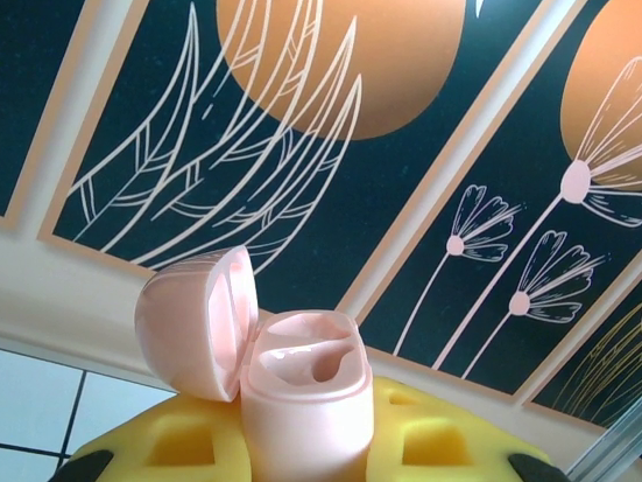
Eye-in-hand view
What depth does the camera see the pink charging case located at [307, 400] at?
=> 6.3 cm.
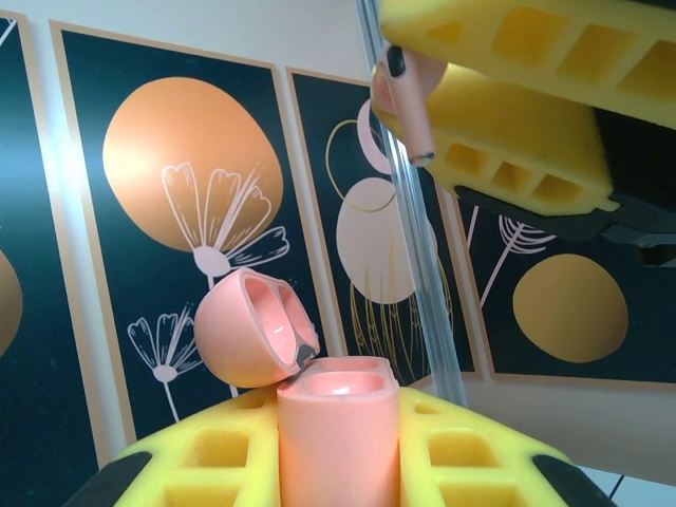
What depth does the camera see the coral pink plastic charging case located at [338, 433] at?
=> 6.3 cm.
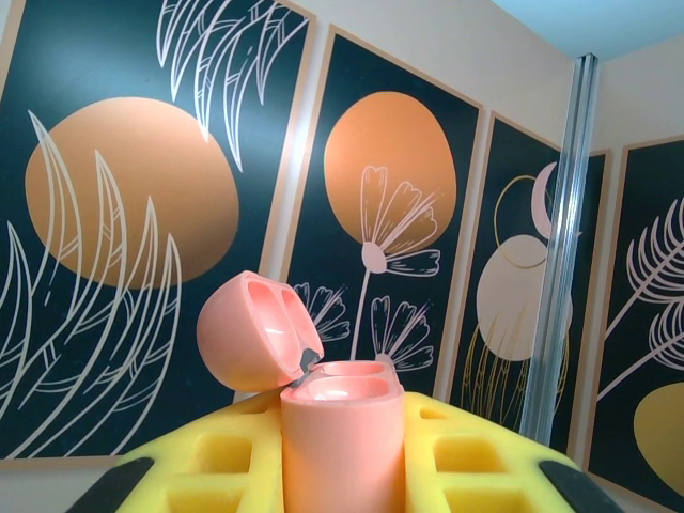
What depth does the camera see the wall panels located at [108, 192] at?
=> 48.2 cm.
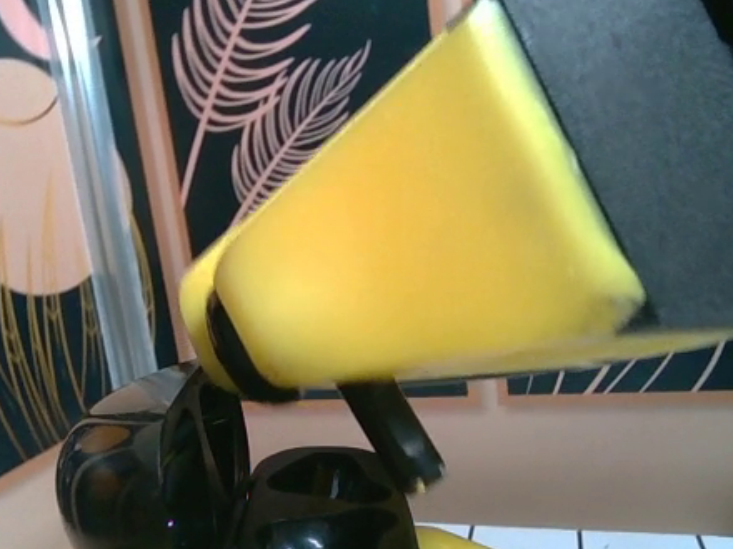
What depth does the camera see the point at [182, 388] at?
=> 7.5 cm.
